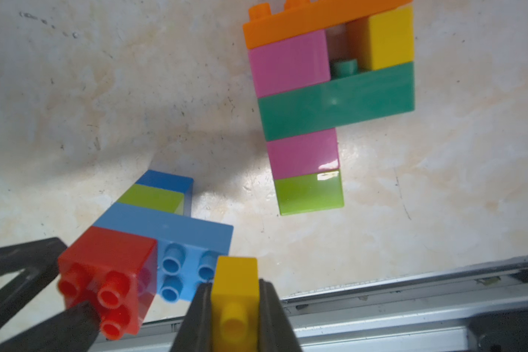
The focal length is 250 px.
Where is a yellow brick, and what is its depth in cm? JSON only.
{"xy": [236, 284], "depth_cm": 8.2}
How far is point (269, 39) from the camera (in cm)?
10.0
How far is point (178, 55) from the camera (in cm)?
13.6
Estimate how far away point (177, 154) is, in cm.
15.6
